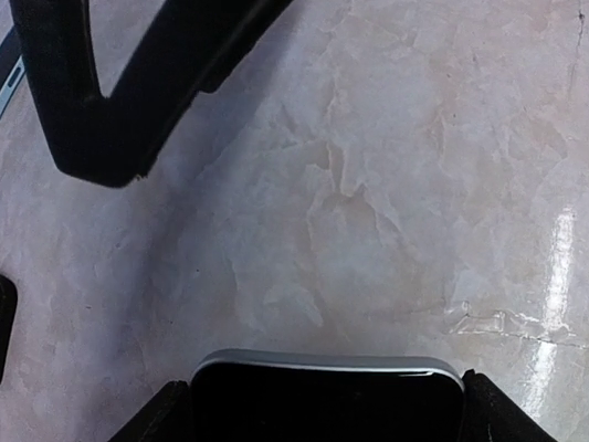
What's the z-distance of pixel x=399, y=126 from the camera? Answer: 0.169 metres
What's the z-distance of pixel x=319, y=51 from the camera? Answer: 0.193 metres
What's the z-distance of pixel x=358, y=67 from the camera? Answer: 0.185 metres
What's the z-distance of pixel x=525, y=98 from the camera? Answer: 0.158 metres
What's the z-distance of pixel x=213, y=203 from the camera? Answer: 0.180 metres
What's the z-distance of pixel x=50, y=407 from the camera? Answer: 0.170 metres
